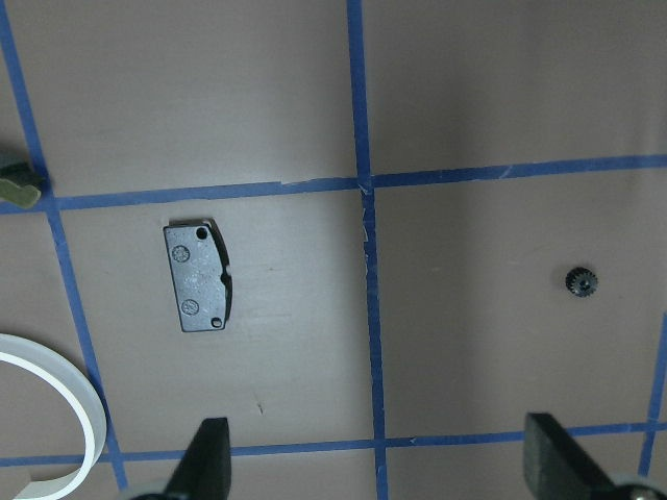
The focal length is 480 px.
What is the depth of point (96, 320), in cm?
39.5
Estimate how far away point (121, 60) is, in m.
0.33
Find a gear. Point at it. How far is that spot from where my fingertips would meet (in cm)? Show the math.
Where the fingertips would meet: at (373, 425), depth ≈ 16.0 cm
Gear: at (579, 280), depth ≈ 37.5 cm
Ahead = object depth - fingertip depth = 37.5 - 16.0 = 21.5 cm
Right of the fingertips ≈ 17.7 cm
Down from the fingertips ≈ -3.5 cm
Distance = √(ahead² + right² + down²) = √(21.5² + 17.7² + (-3.5)²) = 28.1 cm
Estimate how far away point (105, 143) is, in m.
0.35
